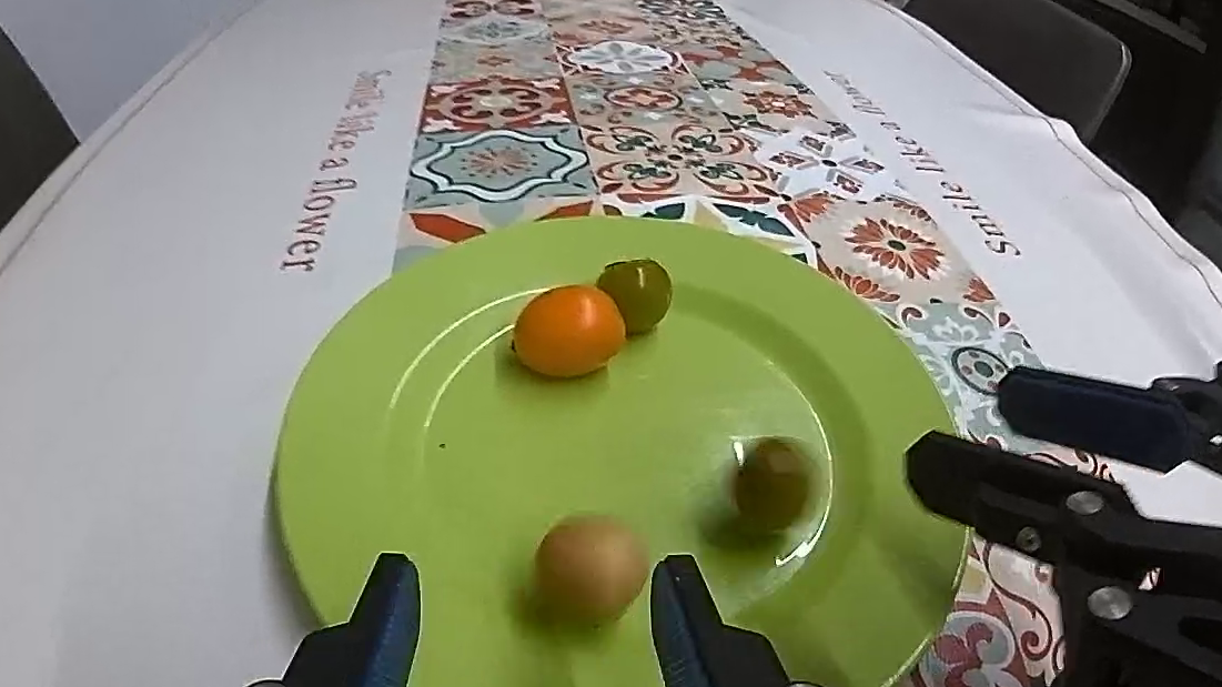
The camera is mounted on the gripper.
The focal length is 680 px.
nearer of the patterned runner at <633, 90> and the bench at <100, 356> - The bench
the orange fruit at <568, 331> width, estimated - 3.8 centimeters
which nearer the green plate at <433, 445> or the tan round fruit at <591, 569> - The tan round fruit
